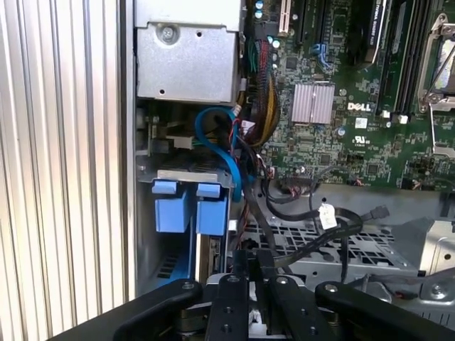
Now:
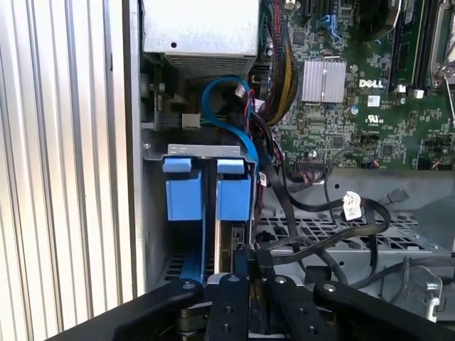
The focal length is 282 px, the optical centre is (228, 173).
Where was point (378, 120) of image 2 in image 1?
[365, 141]
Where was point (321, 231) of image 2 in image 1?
[303, 242]
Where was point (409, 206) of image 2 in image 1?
[393, 222]
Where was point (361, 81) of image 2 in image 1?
[350, 104]
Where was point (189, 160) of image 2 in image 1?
[174, 183]
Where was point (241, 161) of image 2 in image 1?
[218, 186]
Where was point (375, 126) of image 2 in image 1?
[361, 147]
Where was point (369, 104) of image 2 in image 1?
[356, 126]
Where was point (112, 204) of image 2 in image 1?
[120, 204]
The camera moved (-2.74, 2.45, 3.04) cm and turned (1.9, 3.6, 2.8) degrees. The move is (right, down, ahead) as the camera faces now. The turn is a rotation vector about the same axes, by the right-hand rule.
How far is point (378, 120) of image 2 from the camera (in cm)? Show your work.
In image 1: (365, 141)
Lens distortion: small
Without the rotation = (365, 141) rotated by (-1.9, -3.6, -2.8) degrees = (342, 145)
Shift in x = 342 - 378 = -36 px
Pixels from centre = 342 - 228 = 114 px
Depth = (focal length * move right - pixels from centre * move ahead) / shift = (282 * (-2.74) - 114 * 3.04) / (-36) = (-772.68 - 346.56) / (-36) = -1119.24 / (-36) = 31.1 cm
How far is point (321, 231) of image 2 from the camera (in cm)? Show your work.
In image 1: (303, 242)
Lens distortion: small
Without the rotation = (303, 242) rotated by (-1.9, -3.6, -2.8) degrees = (288, 248)
Shift in x = 288 - 321 = -33 px
Pixels from centre = 288 - 228 = 60 px
Depth = (focal length * move right - pixels from centre * move ahead) / shift = (282 * (-2.74) - 60 * 3.04) / (-33) = (-772.68 - 182.4) / (-33) = -955.08 / (-33) = 28.9 cm
